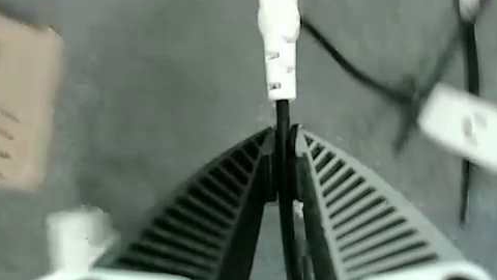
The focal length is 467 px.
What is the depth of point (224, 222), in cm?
9.3
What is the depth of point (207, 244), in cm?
8.8
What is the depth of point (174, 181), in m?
0.34
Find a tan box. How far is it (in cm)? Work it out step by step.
Pixel: (8, 98)
Endpoints: (17, 21), (17, 188)
Apparent span = 188 − 21 = 167 px
Actual span ≈ 14.1 cm
Depth = focal length × actual span / apparent span = 467 × 14.1 / 167 = 39.4 cm
